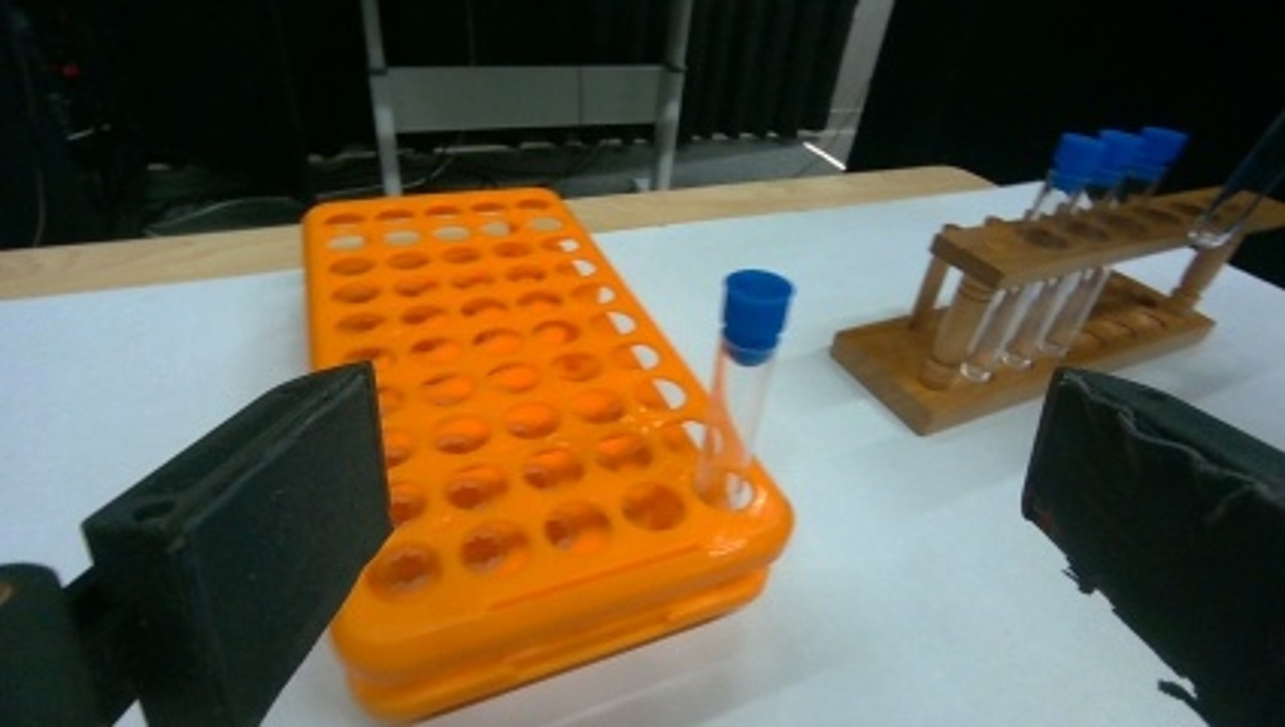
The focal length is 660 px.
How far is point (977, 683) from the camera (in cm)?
20.4
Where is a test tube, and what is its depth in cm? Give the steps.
Position in the image: (756, 292)
Edges: (712, 384), (766, 392)
Apparent size = √((766 - 712)² + (392 - 384)²) = 55 px
Physical size ≈ 1.4 cm
Distance = focal length × physical size / apparent size = 660 × 1.4 / 55 = 16.8 cm
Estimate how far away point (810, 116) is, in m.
2.585
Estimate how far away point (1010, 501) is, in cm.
27.0
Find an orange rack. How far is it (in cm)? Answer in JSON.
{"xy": [559, 555], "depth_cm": 16.9}
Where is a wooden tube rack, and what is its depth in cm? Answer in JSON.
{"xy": [904, 355], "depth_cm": 32.0}
